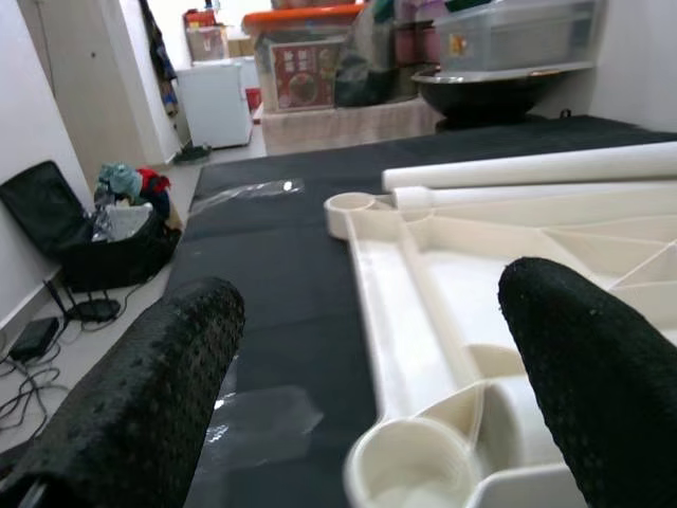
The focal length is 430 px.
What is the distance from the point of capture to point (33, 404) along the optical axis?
3.762 feet

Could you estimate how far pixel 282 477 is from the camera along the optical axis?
0.217 m

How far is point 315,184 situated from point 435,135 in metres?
0.322

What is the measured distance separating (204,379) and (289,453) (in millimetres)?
172

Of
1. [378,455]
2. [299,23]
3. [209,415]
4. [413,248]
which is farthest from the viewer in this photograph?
[299,23]

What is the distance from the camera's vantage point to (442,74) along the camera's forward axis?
3.383ft

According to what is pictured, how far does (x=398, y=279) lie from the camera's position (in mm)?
339

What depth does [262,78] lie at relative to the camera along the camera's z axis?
1.160m

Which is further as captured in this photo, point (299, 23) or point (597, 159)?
point (299, 23)

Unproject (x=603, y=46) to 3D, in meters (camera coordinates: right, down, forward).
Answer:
(0.509, -0.410, 0.844)

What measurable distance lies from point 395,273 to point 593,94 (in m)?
0.789

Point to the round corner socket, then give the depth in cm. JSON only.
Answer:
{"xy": [406, 472], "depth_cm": 17.8}

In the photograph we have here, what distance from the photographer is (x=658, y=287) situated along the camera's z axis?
27.2 centimetres

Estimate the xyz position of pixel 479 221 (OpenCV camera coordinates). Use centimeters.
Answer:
(13.0, -3.1, 41.6)

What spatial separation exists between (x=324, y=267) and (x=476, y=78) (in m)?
0.672

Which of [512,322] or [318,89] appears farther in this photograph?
[318,89]

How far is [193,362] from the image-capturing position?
0.073 m

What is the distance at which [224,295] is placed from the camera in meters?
0.092
